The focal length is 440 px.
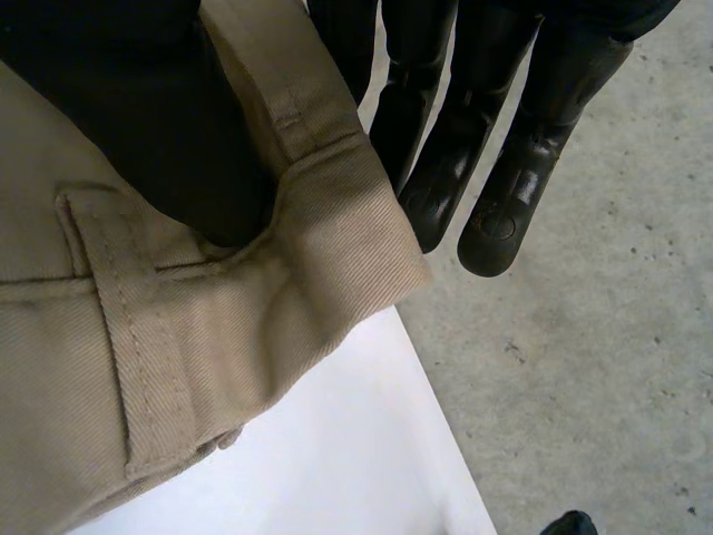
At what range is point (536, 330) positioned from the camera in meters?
0.497

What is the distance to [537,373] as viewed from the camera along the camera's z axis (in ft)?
1.644

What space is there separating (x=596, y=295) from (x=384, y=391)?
0.885 ft

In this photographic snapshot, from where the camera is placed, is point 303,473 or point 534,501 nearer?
point 303,473

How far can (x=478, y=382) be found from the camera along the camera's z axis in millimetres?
521

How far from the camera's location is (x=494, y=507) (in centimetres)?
53.2

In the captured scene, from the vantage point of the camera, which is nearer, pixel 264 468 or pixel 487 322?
pixel 264 468

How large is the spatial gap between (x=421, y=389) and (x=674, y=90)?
40.2 cm

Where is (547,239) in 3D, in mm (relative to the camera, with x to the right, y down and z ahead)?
(215, -27, 483)

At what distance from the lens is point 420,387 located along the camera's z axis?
0.488m

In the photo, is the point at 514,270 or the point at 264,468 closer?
the point at 264,468

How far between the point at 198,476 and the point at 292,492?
60 mm

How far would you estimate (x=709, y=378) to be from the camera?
0.454m

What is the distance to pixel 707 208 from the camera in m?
0.439

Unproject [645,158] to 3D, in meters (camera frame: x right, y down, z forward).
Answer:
(0.302, -0.108, 0.449)

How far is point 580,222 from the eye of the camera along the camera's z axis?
1.548ft

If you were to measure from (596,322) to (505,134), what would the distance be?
9.04 inches

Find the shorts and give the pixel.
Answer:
(168,356)
